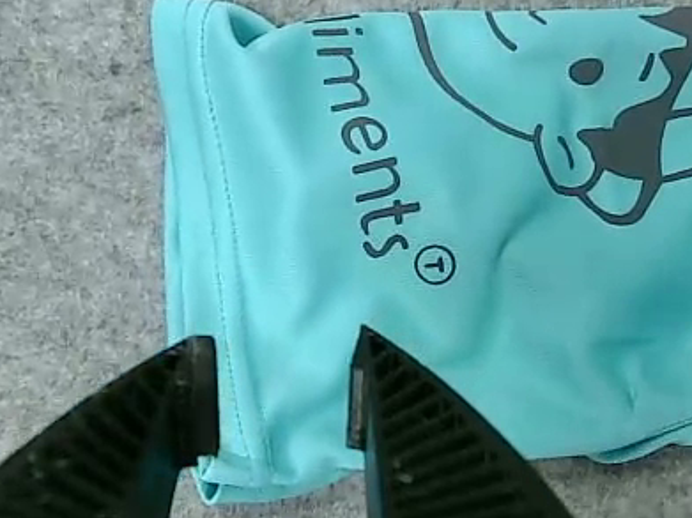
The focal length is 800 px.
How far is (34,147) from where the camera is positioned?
23.0 cm

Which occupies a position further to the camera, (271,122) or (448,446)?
(271,122)

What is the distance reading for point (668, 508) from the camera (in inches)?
10.38

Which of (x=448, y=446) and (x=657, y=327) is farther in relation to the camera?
(x=657, y=327)

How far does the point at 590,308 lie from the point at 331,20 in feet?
0.364

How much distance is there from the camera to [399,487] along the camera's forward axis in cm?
9.8

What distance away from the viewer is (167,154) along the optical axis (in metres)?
0.228

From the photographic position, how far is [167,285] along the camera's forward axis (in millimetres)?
230

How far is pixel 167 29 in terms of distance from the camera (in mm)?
223

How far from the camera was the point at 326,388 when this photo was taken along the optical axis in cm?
21.1

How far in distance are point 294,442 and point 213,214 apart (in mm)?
65

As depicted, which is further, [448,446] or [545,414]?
[545,414]

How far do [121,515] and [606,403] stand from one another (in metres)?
0.181

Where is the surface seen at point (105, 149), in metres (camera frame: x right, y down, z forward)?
(-0.072, -0.033, 0.234)

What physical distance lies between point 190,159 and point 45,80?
54mm

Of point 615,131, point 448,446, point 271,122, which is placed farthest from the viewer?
point 615,131

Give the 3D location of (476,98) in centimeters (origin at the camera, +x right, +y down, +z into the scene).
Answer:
(3.7, -4.6, 23.5)

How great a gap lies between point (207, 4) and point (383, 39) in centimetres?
5.1

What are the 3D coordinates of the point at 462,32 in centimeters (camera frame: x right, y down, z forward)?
(3.4, -6.6, 23.8)

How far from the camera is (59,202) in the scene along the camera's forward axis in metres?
0.231

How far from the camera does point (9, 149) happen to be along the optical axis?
0.229m

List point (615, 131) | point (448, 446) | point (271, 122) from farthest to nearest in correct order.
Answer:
point (615, 131) > point (271, 122) > point (448, 446)

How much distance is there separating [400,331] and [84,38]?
0.419ft
